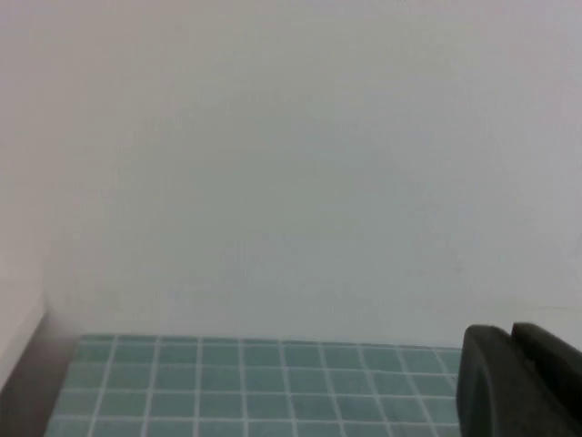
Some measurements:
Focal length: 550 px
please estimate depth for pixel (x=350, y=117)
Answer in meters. 0.608 meters.
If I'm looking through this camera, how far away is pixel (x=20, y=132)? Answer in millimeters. 568 millimeters.
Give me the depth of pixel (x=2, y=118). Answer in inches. 22.1 inches.
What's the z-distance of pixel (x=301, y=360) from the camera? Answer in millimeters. 676 millimeters.
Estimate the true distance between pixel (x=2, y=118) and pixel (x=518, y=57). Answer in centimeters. 54.6 centimeters.
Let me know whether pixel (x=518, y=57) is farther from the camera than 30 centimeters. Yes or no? Yes.
